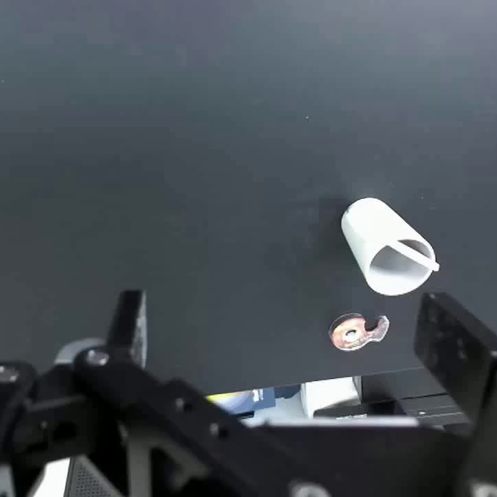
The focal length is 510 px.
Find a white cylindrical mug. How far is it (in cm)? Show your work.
Location: (375, 226)
Edges: (345, 211), (420, 285)
Span in the image = sqrt((420 - 345)^2 + (285 - 211)^2) = 105 px
True span: about 13.9 cm
Distance = focal length * true span / span in the image = 510 * 13.9 / 105 = 67.5 cm
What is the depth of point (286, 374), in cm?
89.8
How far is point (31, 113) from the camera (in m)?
0.640
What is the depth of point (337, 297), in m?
0.813
